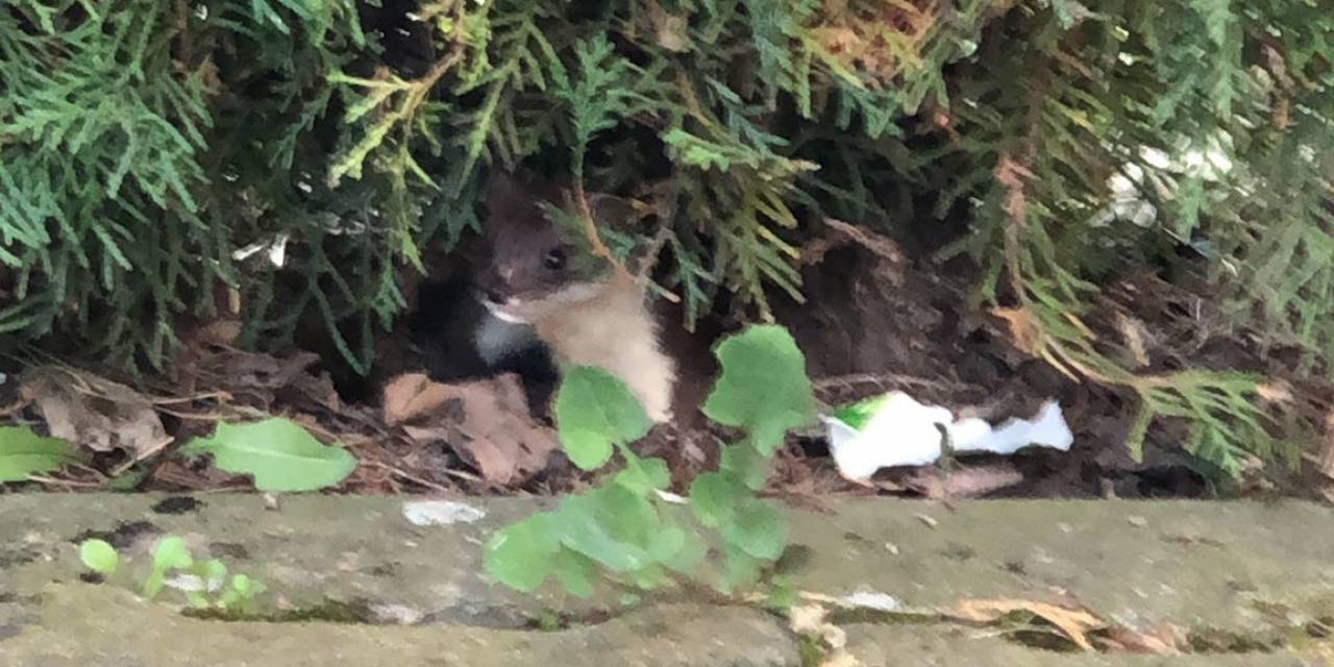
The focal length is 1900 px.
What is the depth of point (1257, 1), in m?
0.60
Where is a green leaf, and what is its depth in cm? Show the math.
Location: (275, 455)
Opposite edges: (181, 447), (355, 467)
Apparent span = √((355 - 181)² + (467 - 447)²) = 175 px
True span ≈ 5.3 cm
Depth = focal length · true span / apparent span = 1900 · 5.3 / 175 = 57.5 cm
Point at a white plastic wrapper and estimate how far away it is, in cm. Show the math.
Location: (922, 434)
Opposite edges: (829, 437), (1068, 428)
Apparent span = √((1068 - 829)² + (437 - 428)²) = 239 px
True span ≈ 8.6 cm
Depth = focal length · true span / apparent span = 1900 · 8.6 / 239 = 68.4 cm
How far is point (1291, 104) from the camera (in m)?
0.63
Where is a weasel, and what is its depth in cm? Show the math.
Location: (566, 296)
Opposite edges: (486, 195), (670, 417)
Apparent span = √((670 - 486)² + (417 - 195)²) = 288 px
True span ≈ 12.3 cm
Depth = focal length · true span / apparent span = 1900 · 12.3 / 288 = 81.1 cm
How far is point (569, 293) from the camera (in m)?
0.82
